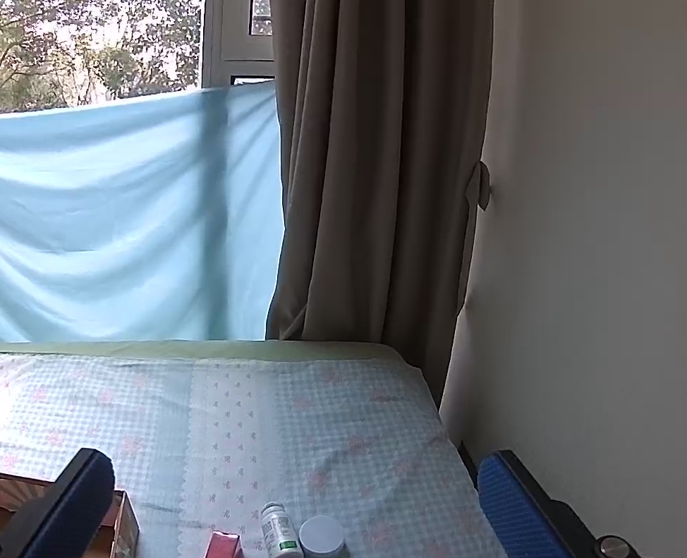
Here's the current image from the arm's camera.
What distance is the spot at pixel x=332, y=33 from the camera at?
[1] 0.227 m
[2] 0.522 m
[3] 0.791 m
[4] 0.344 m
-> [3]
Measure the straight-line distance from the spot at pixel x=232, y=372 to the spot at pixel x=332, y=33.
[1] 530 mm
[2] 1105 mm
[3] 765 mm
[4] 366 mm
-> [3]
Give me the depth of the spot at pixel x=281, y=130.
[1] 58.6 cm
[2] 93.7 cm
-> [2]
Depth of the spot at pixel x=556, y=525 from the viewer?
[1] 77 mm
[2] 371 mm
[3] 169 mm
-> [1]
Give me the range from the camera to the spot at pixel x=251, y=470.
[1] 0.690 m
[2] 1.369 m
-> [1]
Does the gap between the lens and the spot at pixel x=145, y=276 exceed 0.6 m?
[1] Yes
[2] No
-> [1]
